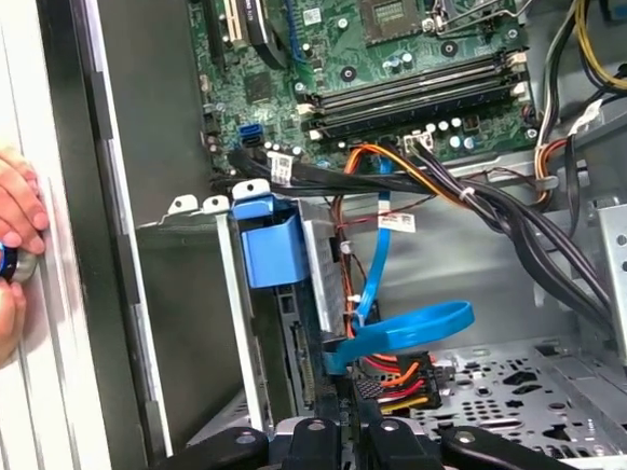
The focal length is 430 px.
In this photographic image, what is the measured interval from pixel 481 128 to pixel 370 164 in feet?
0.272

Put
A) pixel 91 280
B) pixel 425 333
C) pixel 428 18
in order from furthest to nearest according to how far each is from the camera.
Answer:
pixel 428 18 → pixel 91 280 → pixel 425 333

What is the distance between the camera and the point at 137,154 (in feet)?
0.736

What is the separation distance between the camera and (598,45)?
297 millimetres

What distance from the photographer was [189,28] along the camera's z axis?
13.83 inches

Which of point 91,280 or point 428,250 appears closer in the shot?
point 91,280

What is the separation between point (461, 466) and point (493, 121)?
0.849ft

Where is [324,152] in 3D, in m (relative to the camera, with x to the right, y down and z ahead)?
(0.008, -0.063, 0.329)

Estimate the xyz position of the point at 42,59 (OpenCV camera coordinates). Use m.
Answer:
(-0.125, -0.081, 0.197)

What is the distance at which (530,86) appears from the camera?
0.978ft

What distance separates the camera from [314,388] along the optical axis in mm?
199

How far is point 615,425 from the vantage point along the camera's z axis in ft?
0.593

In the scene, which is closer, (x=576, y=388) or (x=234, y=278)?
(x=234, y=278)

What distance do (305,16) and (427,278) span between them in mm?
225

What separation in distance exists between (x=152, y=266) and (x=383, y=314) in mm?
182

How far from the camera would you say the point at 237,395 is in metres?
0.284

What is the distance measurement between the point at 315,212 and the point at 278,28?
0.143m

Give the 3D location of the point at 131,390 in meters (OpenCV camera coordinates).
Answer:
(-0.081, 0.069, 0.189)

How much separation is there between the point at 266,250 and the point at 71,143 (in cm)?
10.1

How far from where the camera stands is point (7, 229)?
0.372m

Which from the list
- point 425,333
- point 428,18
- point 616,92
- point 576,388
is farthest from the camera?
point 428,18

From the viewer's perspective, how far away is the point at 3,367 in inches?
16.35

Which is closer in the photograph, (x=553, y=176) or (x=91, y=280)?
(x=91, y=280)
